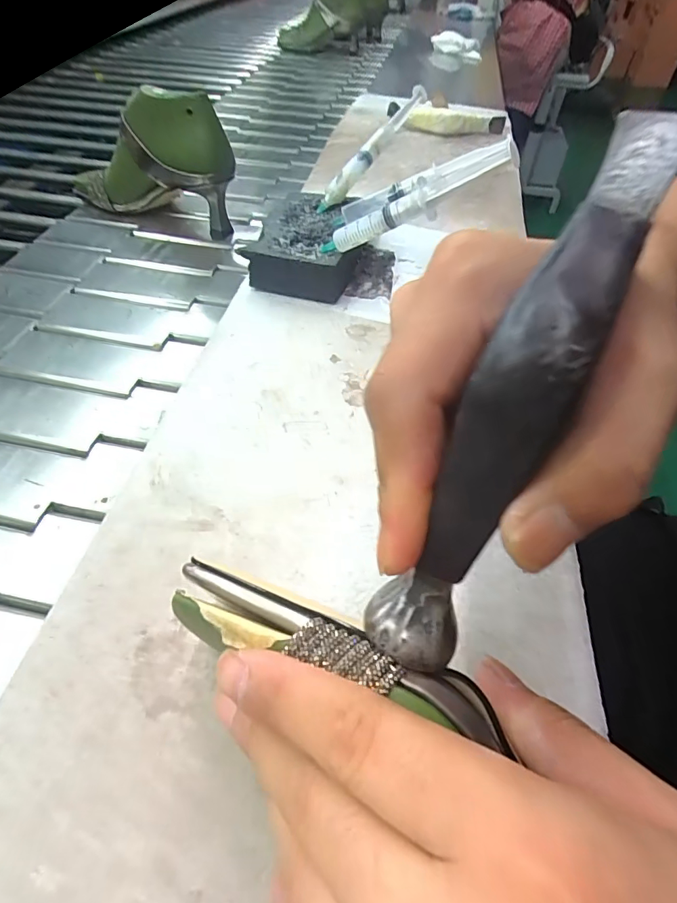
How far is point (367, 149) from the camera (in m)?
0.422
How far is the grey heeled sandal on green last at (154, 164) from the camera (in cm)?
54.5
